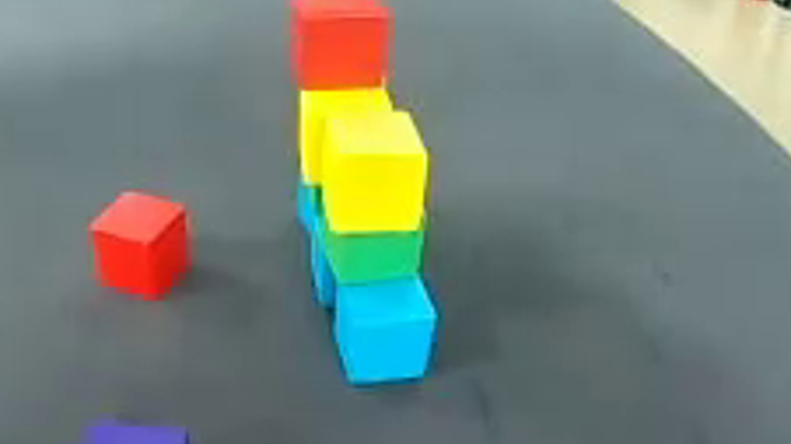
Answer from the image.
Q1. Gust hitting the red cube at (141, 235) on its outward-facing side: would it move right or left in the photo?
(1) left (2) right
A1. (2)

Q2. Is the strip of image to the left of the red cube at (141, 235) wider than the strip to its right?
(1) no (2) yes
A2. (1)

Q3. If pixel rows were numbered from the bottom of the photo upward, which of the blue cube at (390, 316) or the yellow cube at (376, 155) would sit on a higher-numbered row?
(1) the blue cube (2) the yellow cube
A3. (2)

